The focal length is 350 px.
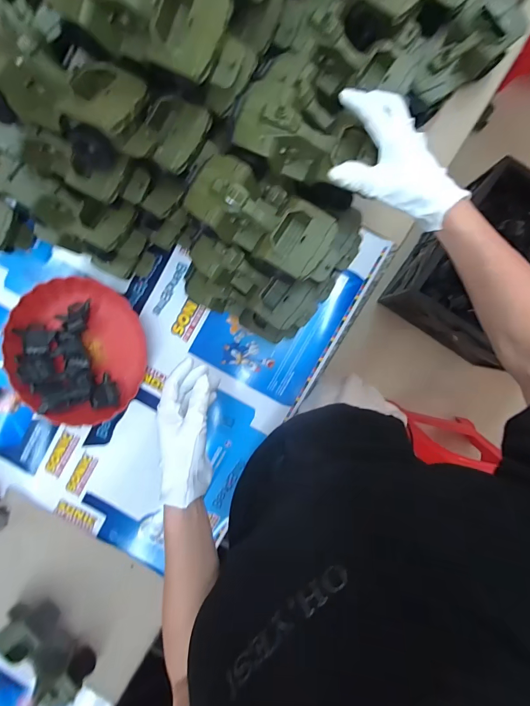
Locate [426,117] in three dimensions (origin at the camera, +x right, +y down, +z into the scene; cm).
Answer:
(24.6, -36.0, 53.8)

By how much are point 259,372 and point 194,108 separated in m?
0.385

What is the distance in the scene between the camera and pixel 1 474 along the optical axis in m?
0.638

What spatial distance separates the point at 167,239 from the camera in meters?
0.527

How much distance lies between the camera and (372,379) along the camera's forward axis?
147.3cm

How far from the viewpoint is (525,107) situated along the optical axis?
112.6 cm

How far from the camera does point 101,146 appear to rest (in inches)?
14.19

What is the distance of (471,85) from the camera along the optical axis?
56.0 cm

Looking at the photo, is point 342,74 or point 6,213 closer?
point 342,74

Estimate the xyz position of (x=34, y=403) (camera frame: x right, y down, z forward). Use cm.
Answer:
(-39.2, 8.6, 58.2)

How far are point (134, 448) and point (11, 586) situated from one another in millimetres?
424

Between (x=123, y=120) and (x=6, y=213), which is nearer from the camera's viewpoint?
(x=123, y=120)

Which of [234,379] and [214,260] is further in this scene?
[234,379]

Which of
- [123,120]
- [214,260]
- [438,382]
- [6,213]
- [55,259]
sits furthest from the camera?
[438,382]

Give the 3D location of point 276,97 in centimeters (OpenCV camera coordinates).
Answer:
(1.2, -27.9, 38.0)

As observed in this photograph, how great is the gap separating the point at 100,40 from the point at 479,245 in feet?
1.402

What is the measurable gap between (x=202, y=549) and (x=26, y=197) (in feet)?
1.659

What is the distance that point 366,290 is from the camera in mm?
585

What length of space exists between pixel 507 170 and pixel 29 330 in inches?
45.97

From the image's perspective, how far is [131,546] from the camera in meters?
0.631

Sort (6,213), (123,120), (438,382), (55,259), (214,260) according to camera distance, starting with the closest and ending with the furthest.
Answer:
1. (123,120)
2. (214,260)
3. (6,213)
4. (55,259)
5. (438,382)

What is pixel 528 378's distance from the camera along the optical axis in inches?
13.81

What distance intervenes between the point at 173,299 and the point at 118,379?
17.1cm
